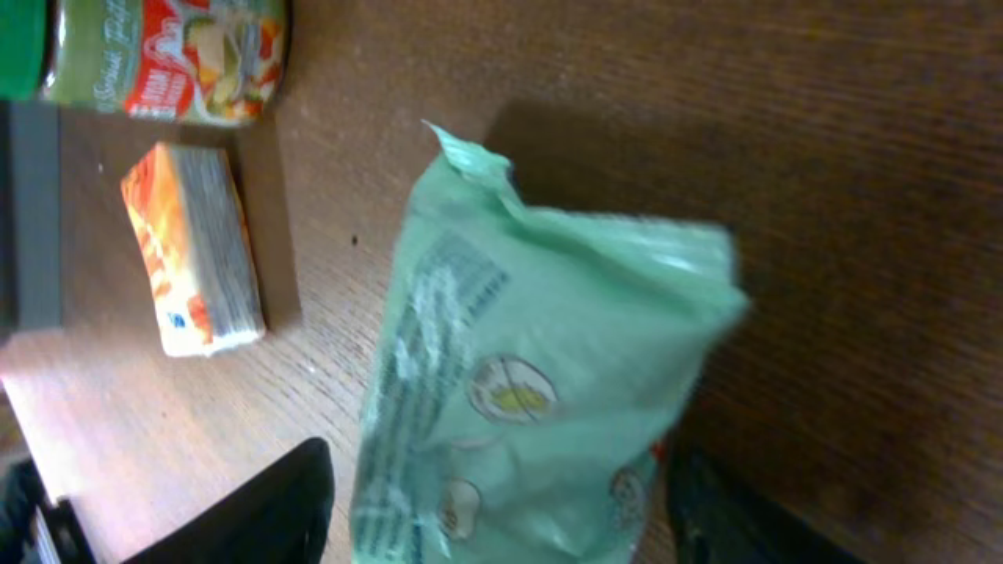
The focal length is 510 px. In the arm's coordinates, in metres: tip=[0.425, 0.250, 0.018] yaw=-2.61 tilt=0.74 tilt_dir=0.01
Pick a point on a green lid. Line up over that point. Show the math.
Green lid: at (25, 60)
Spot straight below the gripper: (496, 467)
Offset right in the image ~ -0.117 m
Offset up in the image ~ 0.086 m
Image right, in the arm's axes = (cos(yaw), sin(yaw)) = (cos(-2.61), sin(-2.61)) = (-0.862, -0.507)
Image up, in the arm's axes = (-sin(yaw), cos(yaw)) = (0.507, -0.862)
Move = offset right * image right + offset up * image up = -0.117 * (-0.862, -0.507) + 0.086 * (0.507, -0.862) = (0.144, -0.015) m
Target = tip + move = (0.425, 0.250) + (0.144, -0.015) = (0.569, 0.235) m
Distance to move = sqrt(0.144**2 + (-0.015)**2) = 0.145 m
Already lined up (within 0.02 m)? 0.145 >= 0.02, so no
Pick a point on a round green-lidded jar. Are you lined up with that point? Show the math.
Round green-lidded jar: at (162, 60)
Spot straight below the gripper: (496, 467)
Offset right in the image ~ -0.109 m
Offset up in the image ~ 0.092 m
Image right, in the arm's axes = (cos(yaw), sin(yaw)) = (cos(-2.61), sin(-2.61)) = (-0.862, -0.507)
Image up, in the arm's axes = (-sin(yaw), cos(yaw)) = (0.507, -0.862)
Move = offset right * image right + offset up * image up = -0.109 * (-0.862, -0.507) + 0.092 * (0.507, -0.862) = (0.141, -0.024) m
Target = tip + move = (0.425, 0.250) + (0.141, -0.024) = (0.566, 0.226) m
Distance to move = sqrt(0.141**2 + (-0.024)**2) = 0.143 m
Lined up (within 0.02 m)? 0.143 >= 0.02, so no
